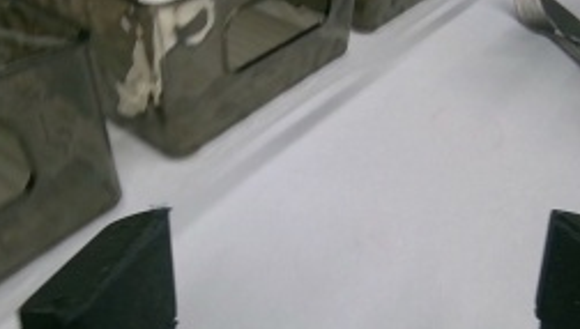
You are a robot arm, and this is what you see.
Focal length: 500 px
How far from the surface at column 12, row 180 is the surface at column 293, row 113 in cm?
The Euclidean distance from the surface at column 293, row 113 to the surface at column 12, row 180 measures 13.8 centimetres.
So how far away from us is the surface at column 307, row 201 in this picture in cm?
The distance from the camera to the surface at column 307, row 201 is 22.7 centimetres.
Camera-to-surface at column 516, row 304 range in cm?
From where the picture was taken, the surface at column 516, row 304 is about 19.0 centimetres away.
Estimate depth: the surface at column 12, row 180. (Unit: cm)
In this image, the depth of the surface at column 12, row 180 is roughly 22.1 centimetres.
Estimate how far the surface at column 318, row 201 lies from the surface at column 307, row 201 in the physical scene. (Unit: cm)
Going straight from the surface at column 307, row 201 to the surface at column 318, row 201 covers 0.5 centimetres.
